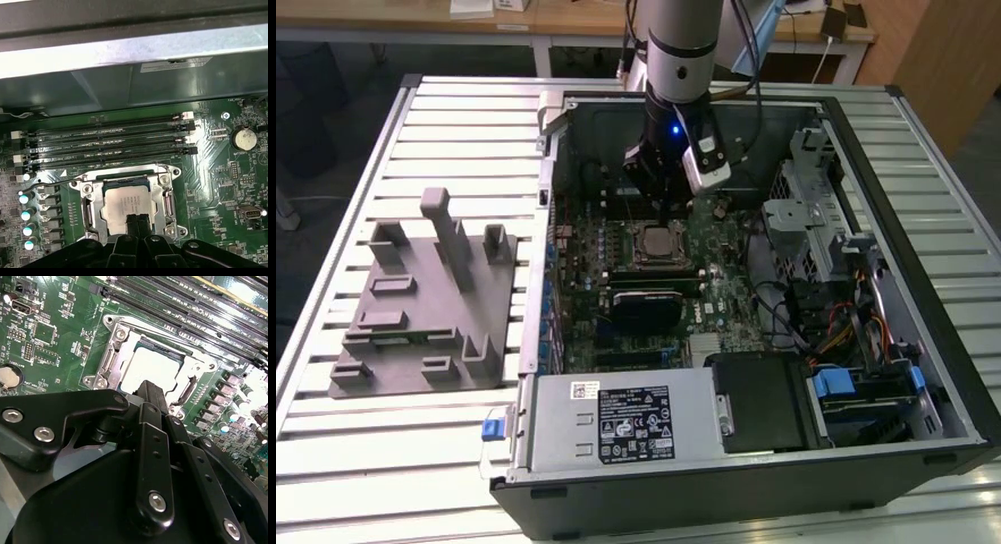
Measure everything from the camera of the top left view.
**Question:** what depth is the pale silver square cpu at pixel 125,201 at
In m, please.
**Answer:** About 0.197 meters from the camera.

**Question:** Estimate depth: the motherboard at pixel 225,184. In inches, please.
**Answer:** 8.3 inches or so.

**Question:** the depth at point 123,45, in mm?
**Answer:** 57 millimeters or so.

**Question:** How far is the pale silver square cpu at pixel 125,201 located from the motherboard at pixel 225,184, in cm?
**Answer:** Looks like 9.5 centimeters.

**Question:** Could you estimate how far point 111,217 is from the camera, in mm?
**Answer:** 196 millimeters.

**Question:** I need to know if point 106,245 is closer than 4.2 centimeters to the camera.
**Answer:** no

